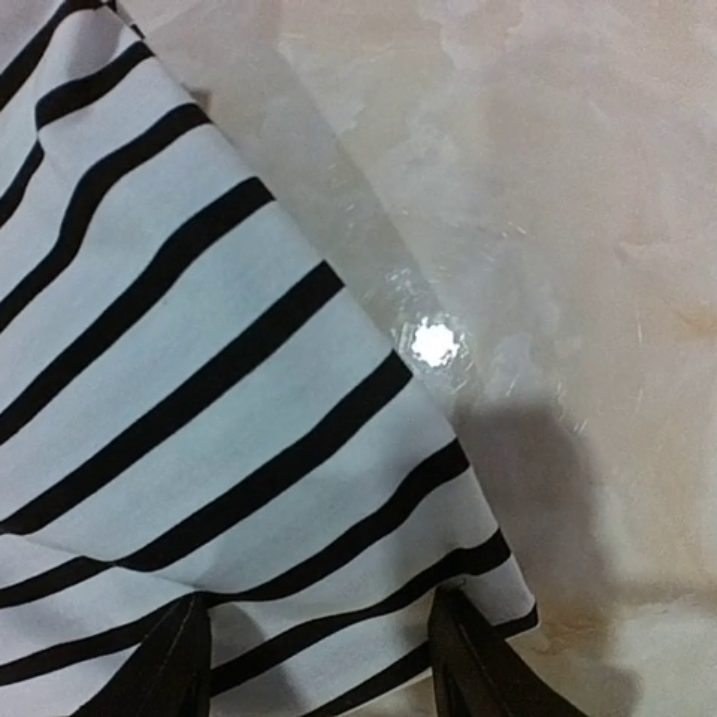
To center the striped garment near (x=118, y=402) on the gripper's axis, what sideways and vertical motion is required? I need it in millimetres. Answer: Shift 43 millimetres to the left and 35 millimetres up.
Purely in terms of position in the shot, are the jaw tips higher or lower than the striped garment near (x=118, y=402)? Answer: In the shot, the jaw tips appear lower than the striped garment near (x=118, y=402).
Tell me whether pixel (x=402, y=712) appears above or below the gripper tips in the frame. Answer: Pixel (x=402, y=712) appears below the gripper tips in the frame.
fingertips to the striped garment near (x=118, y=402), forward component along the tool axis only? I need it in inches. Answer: The striped garment near (x=118, y=402) is 1.1 inches ahead.
